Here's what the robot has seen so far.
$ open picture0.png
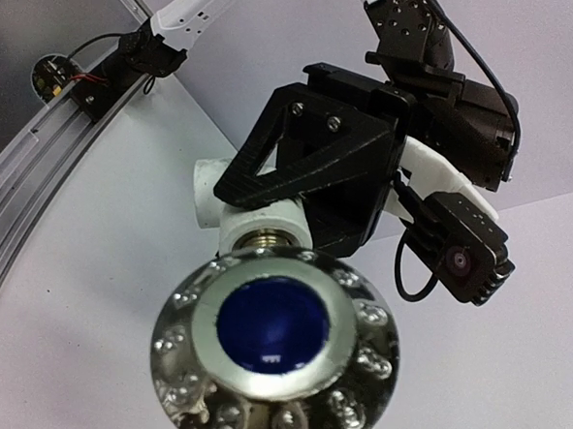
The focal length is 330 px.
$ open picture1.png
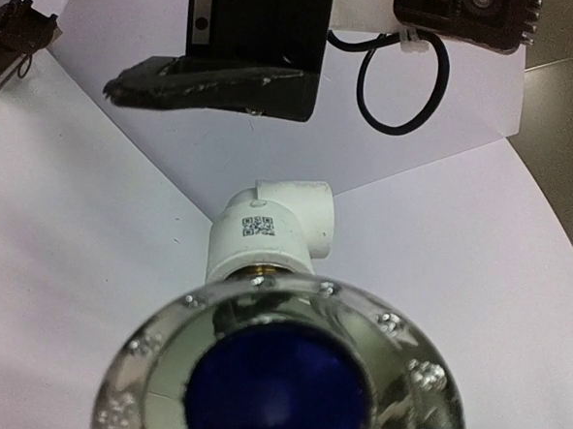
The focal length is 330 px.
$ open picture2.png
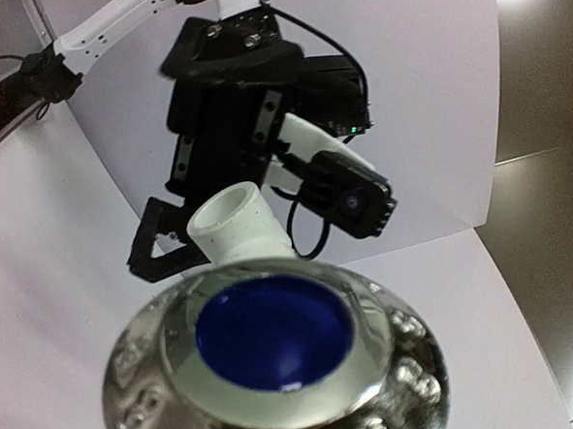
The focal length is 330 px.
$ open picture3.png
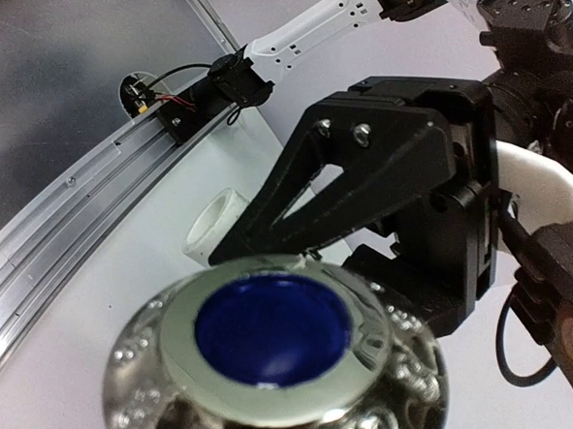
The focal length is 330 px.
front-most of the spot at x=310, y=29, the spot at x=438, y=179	The spot at x=438, y=179
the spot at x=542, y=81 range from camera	142 millimeters
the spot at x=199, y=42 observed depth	588 millimeters
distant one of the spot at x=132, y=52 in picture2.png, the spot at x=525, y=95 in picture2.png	The spot at x=525, y=95 in picture2.png
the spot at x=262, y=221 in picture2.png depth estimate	125 millimeters
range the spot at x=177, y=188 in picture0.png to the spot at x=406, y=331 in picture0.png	650 millimeters
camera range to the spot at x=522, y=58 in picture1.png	632 millimeters
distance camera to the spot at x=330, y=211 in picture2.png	188 millimeters
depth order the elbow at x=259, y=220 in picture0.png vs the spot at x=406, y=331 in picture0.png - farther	The spot at x=406, y=331 in picture0.png
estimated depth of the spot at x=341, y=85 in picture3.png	635 millimeters
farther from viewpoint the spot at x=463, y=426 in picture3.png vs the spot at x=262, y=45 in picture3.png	The spot at x=463, y=426 in picture3.png
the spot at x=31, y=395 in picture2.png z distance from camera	335 millimeters
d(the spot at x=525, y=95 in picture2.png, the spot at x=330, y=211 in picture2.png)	1365 millimeters
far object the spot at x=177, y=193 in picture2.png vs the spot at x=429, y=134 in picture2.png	The spot at x=429, y=134 in picture2.png
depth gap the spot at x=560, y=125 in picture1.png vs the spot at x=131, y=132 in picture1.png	151 millimeters
